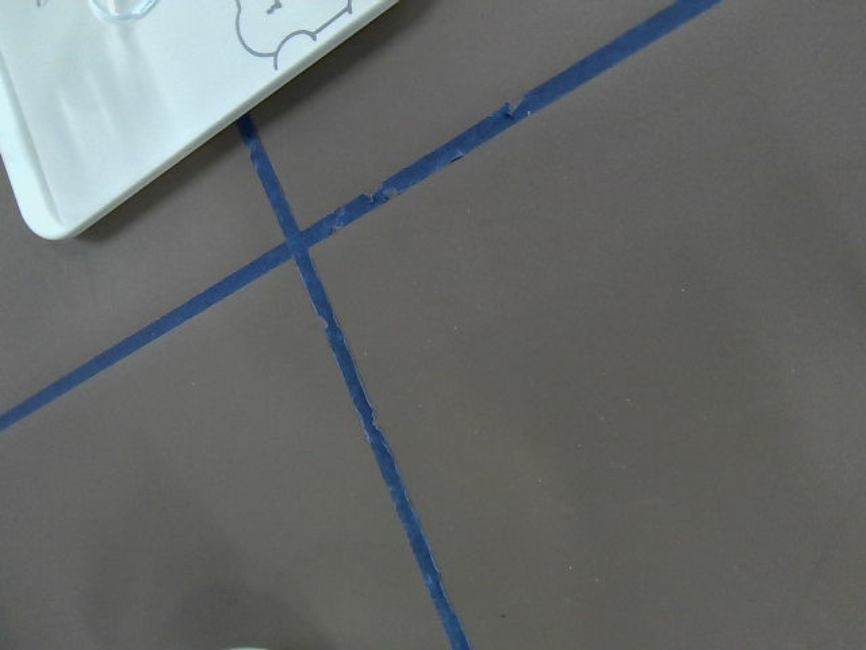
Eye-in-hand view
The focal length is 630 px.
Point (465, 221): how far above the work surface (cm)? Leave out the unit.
0.0
